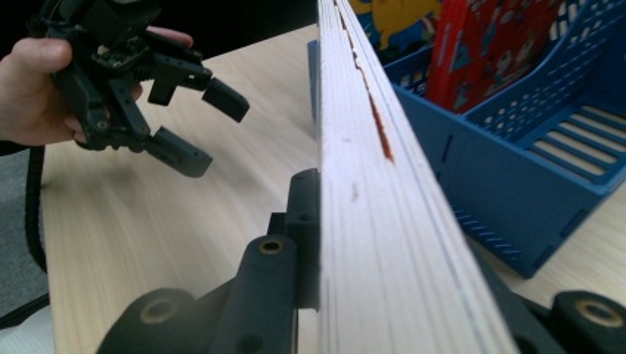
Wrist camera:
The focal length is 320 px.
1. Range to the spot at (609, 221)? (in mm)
248
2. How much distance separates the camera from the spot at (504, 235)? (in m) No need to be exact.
0.22
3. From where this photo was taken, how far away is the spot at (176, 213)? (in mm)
284
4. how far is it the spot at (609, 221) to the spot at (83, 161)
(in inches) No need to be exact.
19
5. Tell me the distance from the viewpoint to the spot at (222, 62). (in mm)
488
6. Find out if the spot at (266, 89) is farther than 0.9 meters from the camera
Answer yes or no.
no
